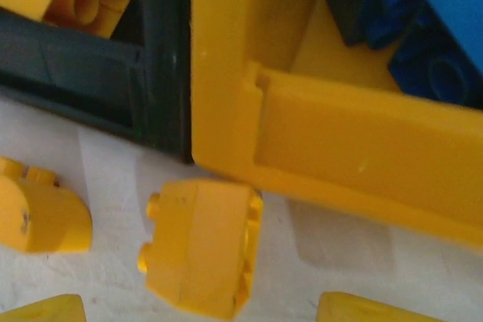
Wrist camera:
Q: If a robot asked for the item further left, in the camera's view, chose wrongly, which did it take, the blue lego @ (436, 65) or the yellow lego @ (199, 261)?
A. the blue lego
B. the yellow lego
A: A. the blue lego
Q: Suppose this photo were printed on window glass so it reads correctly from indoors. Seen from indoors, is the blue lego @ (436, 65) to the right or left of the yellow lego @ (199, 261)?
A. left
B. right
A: B. right
